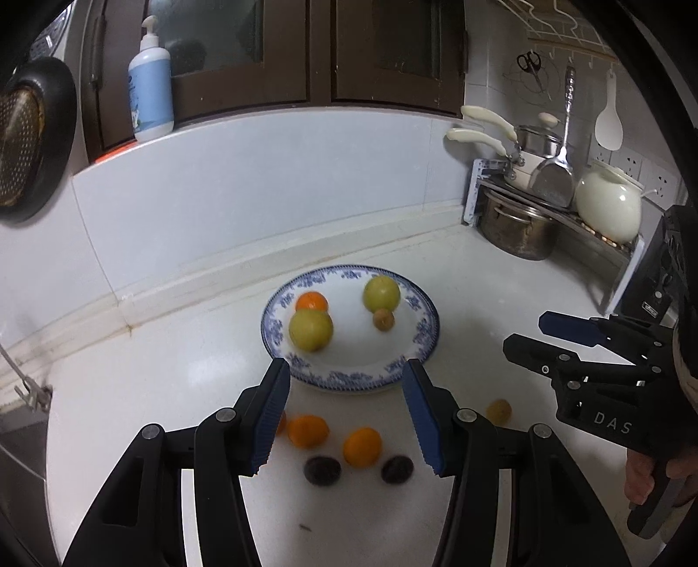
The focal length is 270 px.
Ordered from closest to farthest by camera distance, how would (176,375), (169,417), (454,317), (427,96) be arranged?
(169,417) → (176,375) → (454,317) → (427,96)

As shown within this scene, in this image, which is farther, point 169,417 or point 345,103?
point 345,103

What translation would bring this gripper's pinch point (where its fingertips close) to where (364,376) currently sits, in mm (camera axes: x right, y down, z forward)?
(20, 46, 130)

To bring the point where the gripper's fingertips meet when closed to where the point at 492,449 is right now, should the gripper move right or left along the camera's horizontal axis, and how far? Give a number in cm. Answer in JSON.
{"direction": "right", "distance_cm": 4.1}

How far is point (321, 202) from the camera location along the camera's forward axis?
399mm

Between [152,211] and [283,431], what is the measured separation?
0.308 meters

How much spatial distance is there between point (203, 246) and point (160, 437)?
334 mm

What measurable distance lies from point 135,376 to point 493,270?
585mm

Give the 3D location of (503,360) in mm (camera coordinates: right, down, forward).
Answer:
(193, 78, 279)

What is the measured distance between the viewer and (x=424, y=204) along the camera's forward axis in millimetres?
511

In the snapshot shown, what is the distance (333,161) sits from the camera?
0.366 m

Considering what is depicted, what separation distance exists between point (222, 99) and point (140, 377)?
0.395 m

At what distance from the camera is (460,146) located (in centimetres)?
46.6

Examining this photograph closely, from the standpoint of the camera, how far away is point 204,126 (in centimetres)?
24.7

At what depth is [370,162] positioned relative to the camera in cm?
39.7

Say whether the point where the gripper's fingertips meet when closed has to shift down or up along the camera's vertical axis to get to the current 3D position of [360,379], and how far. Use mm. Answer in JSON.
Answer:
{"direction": "down", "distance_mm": 48}

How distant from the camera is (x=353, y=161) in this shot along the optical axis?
382 mm

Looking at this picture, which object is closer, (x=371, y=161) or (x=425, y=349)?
(x=425, y=349)

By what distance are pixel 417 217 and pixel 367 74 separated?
29.7 cm

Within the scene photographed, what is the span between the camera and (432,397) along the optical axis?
0.083 meters

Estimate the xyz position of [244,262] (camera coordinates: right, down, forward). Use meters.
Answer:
(-0.149, -0.049, 0.373)

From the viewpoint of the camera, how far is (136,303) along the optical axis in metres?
0.306

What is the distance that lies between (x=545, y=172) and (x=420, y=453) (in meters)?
0.505

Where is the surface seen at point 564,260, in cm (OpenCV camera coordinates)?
(52.6, -8.6, 47.9)

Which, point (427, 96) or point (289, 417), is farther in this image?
point (427, 96)

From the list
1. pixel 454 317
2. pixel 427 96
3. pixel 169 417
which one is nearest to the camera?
pixel 169 417

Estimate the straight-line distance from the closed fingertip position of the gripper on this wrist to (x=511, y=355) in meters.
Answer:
0.103
